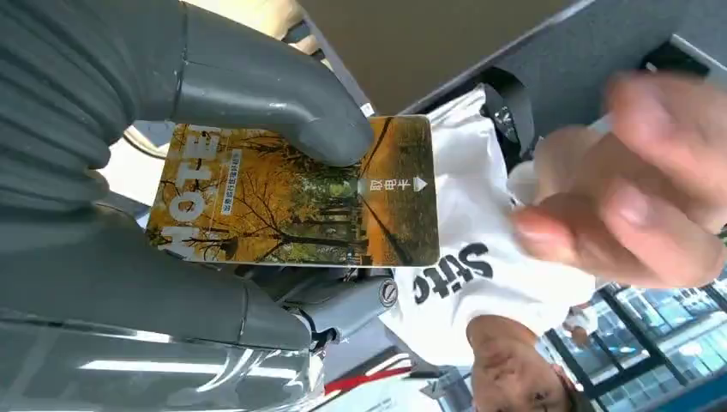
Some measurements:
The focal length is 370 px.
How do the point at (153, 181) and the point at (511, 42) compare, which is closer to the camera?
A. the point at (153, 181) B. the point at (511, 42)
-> B. the point at (511, 42)
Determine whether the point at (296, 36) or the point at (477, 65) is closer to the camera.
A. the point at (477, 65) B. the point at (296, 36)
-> A. the point at (477, 65)
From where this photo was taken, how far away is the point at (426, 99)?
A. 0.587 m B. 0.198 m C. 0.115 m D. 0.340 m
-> B. 0.198 m
